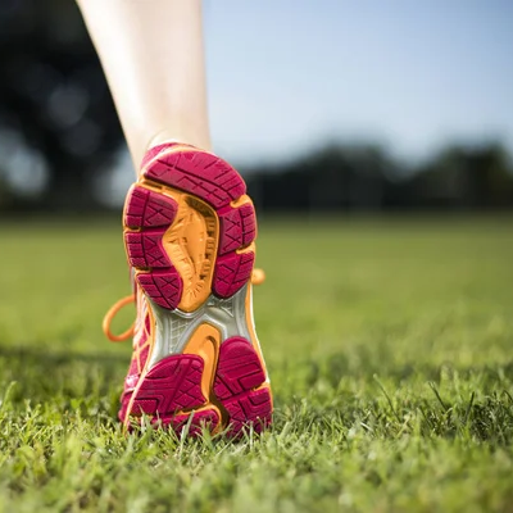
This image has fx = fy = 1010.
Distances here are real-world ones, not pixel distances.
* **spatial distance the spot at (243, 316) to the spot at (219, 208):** 7.8cm.
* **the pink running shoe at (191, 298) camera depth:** 65.2cm.
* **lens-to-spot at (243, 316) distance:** 67.2cm.
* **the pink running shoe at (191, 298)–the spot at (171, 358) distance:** 4.1cm.
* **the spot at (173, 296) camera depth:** 64.6cm.
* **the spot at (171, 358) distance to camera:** 64.8cm.
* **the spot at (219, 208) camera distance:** 64.3cm.
